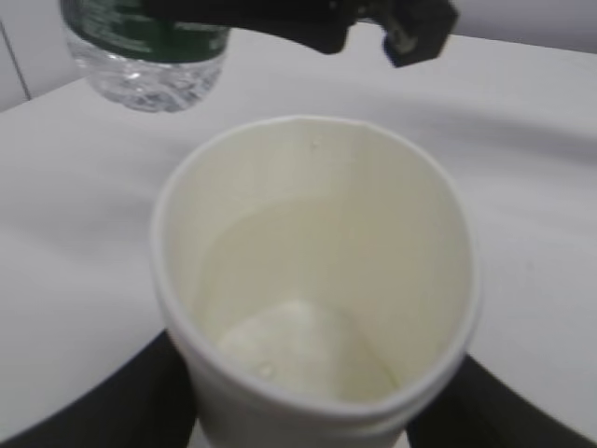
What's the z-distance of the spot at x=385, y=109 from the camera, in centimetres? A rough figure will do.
~42 cm
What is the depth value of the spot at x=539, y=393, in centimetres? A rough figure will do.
~19 cm
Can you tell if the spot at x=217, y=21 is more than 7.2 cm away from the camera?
Yes
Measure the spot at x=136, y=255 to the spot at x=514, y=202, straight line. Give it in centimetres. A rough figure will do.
~24 cm
